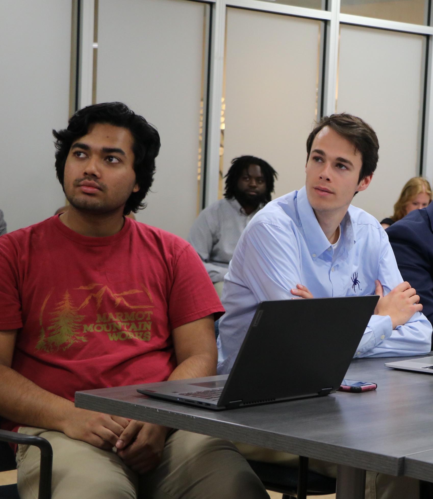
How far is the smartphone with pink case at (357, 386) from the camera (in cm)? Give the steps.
Edge pixels: (340, 384), (375, 389)
Physical span ~ 7.3 cm
Apparent span = sqrt((375 - 340)**2 + (389 - 384)**2) = 35 px
Focal length ~ 1360 px
Depth = focal length * physical span / apparent span = 1360 * 7.3 / 35 = 283.7 cm
